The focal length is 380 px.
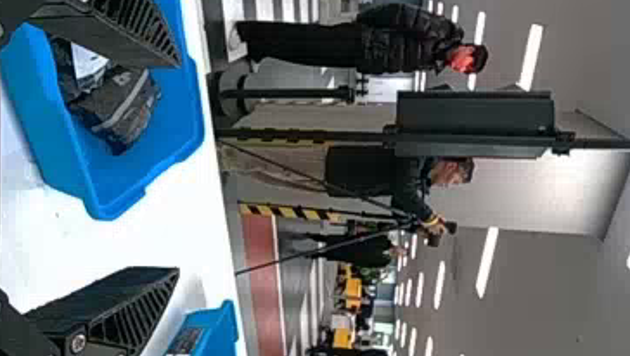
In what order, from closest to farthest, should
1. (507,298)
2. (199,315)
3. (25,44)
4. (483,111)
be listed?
(25,44) → (199,315) → (483,111) → (507,298)

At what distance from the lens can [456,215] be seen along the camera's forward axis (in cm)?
282.9

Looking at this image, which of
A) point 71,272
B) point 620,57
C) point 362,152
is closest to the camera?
point 71,272

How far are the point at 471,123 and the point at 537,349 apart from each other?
2.93 metres

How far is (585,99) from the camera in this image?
3.00 m

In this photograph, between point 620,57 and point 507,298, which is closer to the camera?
point 620,57

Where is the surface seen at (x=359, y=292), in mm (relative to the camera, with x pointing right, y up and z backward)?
(1093, -2858, -9373)

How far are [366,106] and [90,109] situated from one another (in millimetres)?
3085

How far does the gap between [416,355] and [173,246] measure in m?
9.73

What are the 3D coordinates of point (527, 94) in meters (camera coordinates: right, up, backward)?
(1.007, 0.400, -1.762)

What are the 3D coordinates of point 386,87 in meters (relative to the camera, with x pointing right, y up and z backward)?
(1.439, 1.828, -7.473)

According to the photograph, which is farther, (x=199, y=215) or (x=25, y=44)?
(x=199, y=215)

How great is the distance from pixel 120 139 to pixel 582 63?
3749 mm

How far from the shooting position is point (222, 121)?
270.0 cm

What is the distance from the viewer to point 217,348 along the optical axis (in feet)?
2.42

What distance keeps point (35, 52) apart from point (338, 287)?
31.715ft

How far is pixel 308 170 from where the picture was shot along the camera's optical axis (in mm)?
2374

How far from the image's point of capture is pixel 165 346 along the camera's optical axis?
24.24 inches

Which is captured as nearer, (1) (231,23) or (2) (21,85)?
(2) (21,85)

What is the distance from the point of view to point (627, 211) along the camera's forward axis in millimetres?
2439

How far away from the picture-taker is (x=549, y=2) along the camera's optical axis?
375.8 cm

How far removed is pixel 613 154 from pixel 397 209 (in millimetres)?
1508

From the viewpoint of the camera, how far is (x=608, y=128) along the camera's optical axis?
2.68 metres
